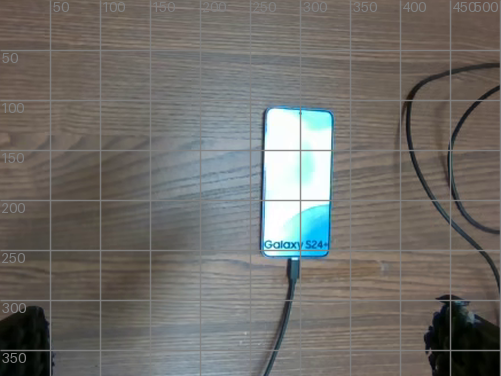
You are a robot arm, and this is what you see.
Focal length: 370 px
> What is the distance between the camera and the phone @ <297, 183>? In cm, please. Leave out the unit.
39.9
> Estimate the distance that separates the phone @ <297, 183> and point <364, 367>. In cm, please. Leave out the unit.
22.5
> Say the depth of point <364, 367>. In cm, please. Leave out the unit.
42.5
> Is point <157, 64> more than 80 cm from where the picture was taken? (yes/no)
No.
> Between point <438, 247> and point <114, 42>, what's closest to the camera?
point <114, 42>
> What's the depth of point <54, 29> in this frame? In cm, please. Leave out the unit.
35.3
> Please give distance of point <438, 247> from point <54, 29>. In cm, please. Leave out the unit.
47.7
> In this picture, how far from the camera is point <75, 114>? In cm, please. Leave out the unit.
35.6
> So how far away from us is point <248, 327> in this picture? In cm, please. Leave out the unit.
39.5
